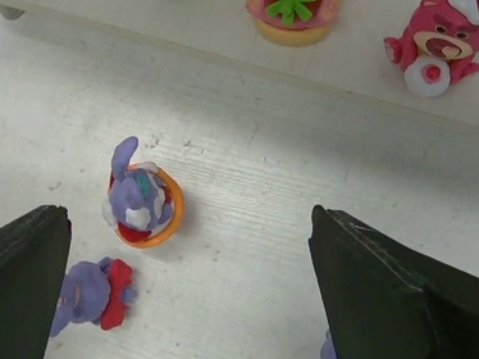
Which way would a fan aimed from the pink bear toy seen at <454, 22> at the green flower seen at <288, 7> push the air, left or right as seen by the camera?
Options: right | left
left
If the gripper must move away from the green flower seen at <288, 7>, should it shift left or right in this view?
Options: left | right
left
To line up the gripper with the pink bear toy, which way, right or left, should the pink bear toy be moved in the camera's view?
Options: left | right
left
